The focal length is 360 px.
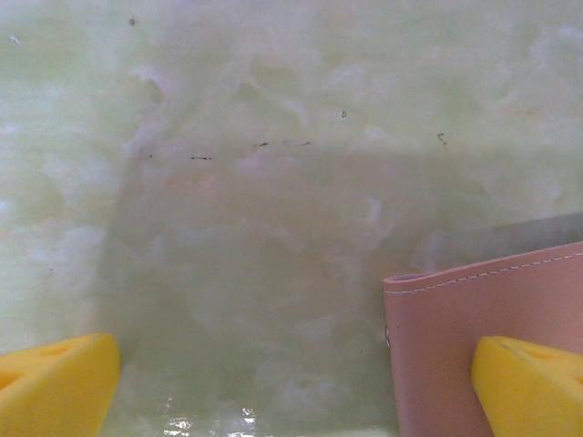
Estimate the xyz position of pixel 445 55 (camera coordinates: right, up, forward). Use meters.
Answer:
(0.044, 0.046, 0.101)

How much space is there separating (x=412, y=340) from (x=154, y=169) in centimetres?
8.2

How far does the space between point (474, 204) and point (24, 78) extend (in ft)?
0.416

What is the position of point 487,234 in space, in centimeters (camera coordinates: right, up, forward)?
(5.7, -0.5, 10.3)

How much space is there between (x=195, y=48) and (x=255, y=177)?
0.126ft

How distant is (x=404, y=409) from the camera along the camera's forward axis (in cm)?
9.6

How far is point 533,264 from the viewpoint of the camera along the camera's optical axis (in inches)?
3.71

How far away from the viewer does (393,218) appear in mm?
101

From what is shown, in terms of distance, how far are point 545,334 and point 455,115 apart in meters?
0.065

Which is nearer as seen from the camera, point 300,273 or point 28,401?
point 28,401

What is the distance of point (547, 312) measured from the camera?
9.5cm

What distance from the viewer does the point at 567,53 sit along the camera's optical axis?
0.341ft

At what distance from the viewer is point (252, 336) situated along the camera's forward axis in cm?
9.8

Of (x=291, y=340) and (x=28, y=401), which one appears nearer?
(x=28, y=401)

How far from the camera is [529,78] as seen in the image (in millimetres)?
103

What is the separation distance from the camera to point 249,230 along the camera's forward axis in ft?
0.320

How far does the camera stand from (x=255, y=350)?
0.098 m

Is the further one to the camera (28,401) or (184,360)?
(184,360)

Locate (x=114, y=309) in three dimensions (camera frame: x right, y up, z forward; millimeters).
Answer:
(-47, -24, 95)

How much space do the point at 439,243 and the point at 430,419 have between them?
0.048 m

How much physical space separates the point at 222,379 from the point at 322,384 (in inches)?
1.08
